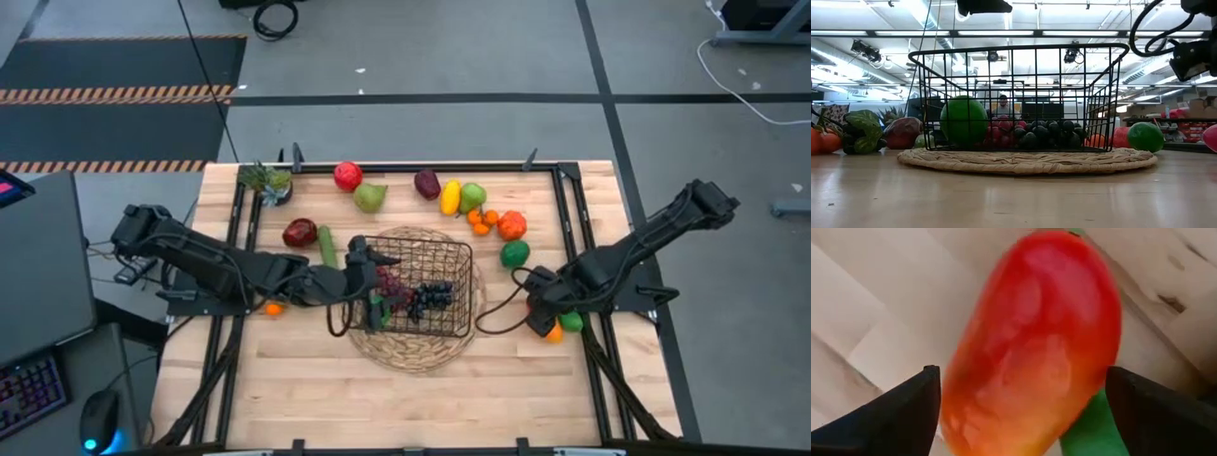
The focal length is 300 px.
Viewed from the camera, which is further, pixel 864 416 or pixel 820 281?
pixel 820 281

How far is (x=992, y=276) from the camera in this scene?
4.42 inches

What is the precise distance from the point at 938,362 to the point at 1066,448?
0.254ft

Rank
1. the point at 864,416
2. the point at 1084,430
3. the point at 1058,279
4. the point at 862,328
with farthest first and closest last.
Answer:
the point at 862,328
the point at 1084,430
the point at 1058,279
the point at 864,416

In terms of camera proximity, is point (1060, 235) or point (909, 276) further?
point (909, 276)

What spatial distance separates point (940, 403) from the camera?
0.105 meters

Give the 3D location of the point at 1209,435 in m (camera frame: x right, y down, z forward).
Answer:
(0.040, 0.019, 0.065)

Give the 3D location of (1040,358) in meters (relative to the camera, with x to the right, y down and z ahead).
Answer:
(0.009, 0.005, 0.101)

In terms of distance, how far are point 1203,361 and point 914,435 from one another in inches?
5.47

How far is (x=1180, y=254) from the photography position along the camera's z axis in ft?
0.437

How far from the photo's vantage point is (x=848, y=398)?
0.175m

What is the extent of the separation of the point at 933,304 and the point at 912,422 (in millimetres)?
83

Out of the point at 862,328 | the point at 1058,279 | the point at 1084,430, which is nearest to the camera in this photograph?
the point at 1058,279

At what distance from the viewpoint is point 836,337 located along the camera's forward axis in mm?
160

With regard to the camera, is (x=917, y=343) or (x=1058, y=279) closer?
(x=1058, y=279)

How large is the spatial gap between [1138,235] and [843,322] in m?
0.151

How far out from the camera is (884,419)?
0.217 feet

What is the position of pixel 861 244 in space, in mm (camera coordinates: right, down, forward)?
(-74, -47, 140)

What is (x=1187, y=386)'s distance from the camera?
6.19 inches

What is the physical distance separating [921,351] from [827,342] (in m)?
0.053

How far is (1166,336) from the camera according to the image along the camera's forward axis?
14.8cm

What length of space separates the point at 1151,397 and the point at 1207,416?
14mm

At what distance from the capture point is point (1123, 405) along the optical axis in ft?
0.322
